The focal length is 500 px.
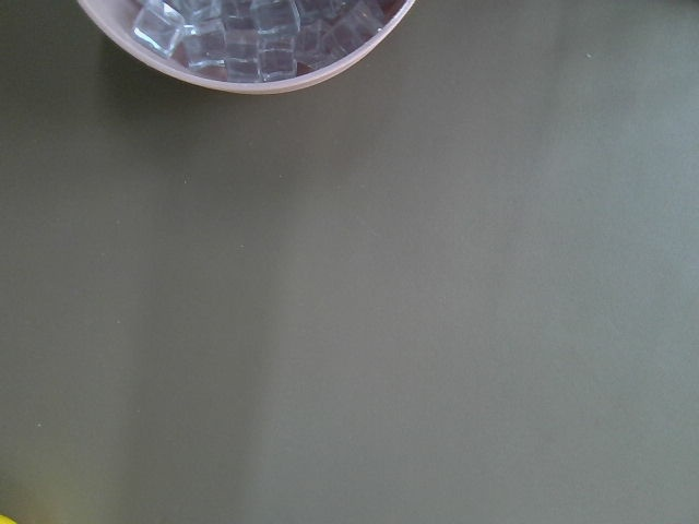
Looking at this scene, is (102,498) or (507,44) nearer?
(507,44)

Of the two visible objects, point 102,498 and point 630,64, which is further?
point 102,498

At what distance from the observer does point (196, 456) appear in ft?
1.150

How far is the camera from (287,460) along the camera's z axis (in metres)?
0.350

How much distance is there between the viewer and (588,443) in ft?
1.141

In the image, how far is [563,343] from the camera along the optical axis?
0.343 metres

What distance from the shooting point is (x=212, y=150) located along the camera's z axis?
1.102 feet

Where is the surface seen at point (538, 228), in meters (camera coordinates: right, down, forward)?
(0.126, -0.021, 0.338)

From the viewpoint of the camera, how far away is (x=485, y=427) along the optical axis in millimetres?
348

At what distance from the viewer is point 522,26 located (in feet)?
1.081

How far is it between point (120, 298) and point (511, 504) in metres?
0.305

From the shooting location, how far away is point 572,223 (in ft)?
1.108

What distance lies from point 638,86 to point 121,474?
438mm

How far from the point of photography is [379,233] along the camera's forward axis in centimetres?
33.9

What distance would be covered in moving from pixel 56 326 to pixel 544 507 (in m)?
0.359

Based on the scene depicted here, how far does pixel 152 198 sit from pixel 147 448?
6.81 inches

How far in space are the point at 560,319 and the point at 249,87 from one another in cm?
24.8

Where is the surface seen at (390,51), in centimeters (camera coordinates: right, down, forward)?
(2.6, -13.7, 33.1)

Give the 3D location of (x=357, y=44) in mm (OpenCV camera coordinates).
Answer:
(4, -114, 267)

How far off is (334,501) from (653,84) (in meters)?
0.354
